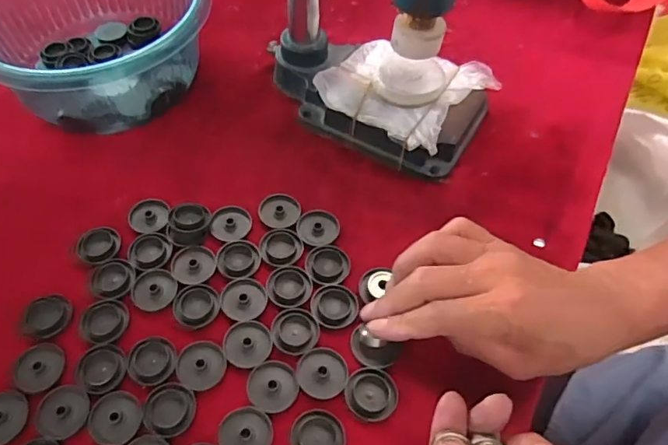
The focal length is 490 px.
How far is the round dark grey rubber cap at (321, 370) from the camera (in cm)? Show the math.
Edges: (321, 347), (321, 400)
Real size ~ 3.6 cm
Apparent size = 400 - 347 = 53 px
Distance = focal length * real size / apparent size = 490 * 3.6 / 53 = 33.3 cm
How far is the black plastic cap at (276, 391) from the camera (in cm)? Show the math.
Edges: (272, 360), (272, 415)
Real size ~ 3.5 cm
Apparent size = 415 - 360 = 55 px
Distance = focal length * real size / apparent size = 490 * 3.5 / 55 = 31.2 cm
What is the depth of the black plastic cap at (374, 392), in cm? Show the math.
Edges: (371, 368), (371, 422)
Real size ~ 3.5 cm
Apparent size = 422 - 368 = 54 px
Distance = focal length * real size / apparent size = 490 * 3.5 / 54 = 31.8 cm
